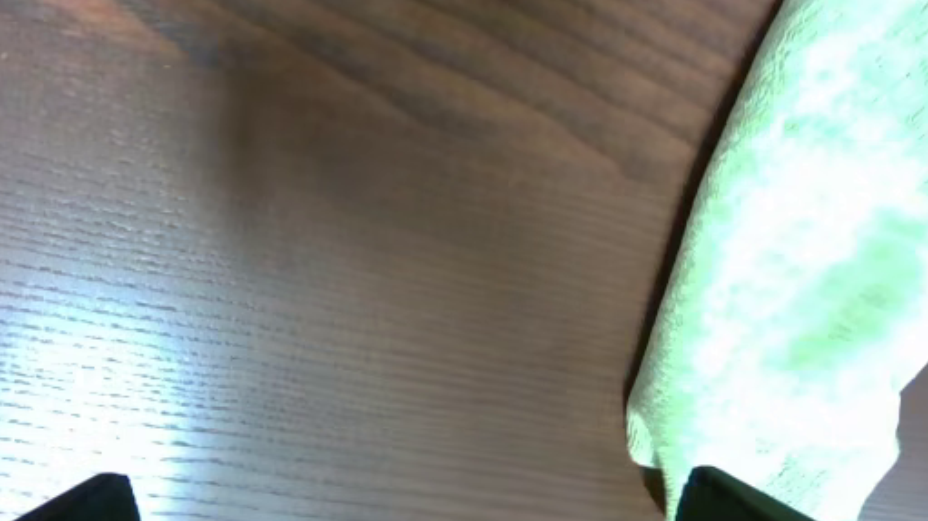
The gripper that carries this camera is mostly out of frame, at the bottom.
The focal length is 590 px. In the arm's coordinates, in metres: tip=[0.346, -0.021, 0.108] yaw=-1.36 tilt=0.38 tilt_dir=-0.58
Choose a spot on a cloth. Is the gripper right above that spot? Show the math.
Cloth: pixel (825, 255)
Spot straight below the gripper: (300, 324)
Offset right in the image ≈ 0.198 m
Offset up in the image ≈ 0.025 m
Image right, in the arm's axes = (cos(yaw), sin(yaw)) = (cos(-1.36), sin(-1.36)) = (0.209, -0.978)
Image up, in the arm's axes = (-sin(yaw), cos(yaw)) = (0.978, 0.209)
Move = offset right × image right + offset up × image up = 0.198 × (0.209, -0.978) + 0.025 × (0.978, 0.209) = (0.066, -0.188) m
Target = tip + move = (0.346, -0.021) + (0.066, -0.188) = (0.412, -0.209) m
Length of the move = √(0.066² + (-0.188)²) = 0.199 m
Lined up (within 0.02 m)? 0.199 ≥ 0.02, so no
